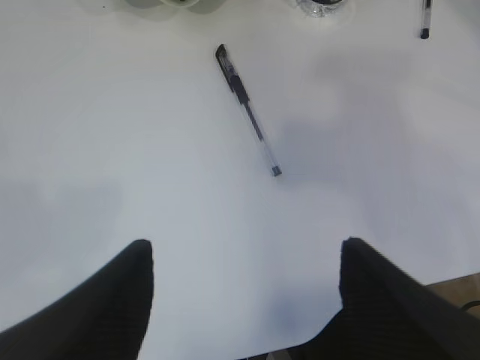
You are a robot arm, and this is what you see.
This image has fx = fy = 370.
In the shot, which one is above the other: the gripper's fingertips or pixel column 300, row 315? The gripper's fingertips
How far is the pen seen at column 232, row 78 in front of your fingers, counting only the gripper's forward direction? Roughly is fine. 29 centimetres
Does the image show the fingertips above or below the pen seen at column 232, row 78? Below
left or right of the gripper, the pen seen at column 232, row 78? Left
